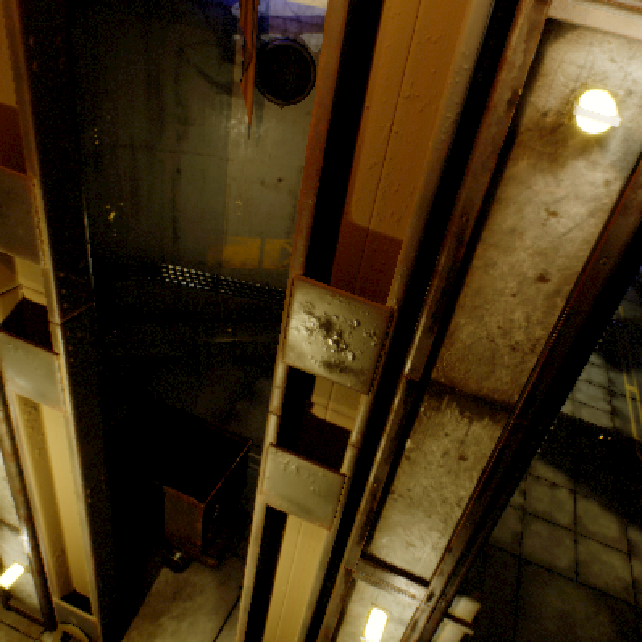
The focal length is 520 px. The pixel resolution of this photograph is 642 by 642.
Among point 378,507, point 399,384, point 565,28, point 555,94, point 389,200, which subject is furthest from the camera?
point 378,507

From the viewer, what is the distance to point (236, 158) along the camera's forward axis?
291 inches

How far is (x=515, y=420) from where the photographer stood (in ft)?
6.94

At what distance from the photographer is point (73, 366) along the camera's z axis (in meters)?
3.20

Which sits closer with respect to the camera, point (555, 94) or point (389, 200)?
point (555, 94)

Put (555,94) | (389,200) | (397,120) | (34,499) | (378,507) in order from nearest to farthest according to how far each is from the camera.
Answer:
(555,94)
(397,120)
(389,200)
(378,507)
(34,499)

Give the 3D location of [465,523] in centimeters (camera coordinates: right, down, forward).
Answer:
(73, 100, 253)

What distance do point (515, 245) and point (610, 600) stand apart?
259 inches

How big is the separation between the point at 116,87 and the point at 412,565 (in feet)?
20.9

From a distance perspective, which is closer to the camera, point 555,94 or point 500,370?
point 555,94

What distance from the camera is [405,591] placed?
3011 mm

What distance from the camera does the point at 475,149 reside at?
1.65 metres

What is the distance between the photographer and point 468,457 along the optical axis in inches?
94.3

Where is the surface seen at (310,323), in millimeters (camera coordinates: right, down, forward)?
(-31, 5, 2247)

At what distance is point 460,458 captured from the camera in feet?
7.94

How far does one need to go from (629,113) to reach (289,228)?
22.8 ft

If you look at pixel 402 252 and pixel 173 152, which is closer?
pixel 402 252

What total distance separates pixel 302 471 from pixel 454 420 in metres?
0.89

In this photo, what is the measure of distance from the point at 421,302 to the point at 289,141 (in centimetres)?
589

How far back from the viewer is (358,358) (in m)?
2.24

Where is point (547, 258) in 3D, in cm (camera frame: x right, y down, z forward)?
(83, -23, 178)

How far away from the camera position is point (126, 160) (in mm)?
7147

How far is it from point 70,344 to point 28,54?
1.53 metres
